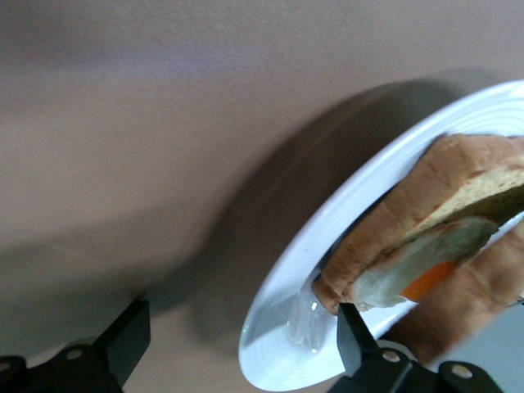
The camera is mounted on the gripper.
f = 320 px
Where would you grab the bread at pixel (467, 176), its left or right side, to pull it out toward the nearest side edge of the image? right
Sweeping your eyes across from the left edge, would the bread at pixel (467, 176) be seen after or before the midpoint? after
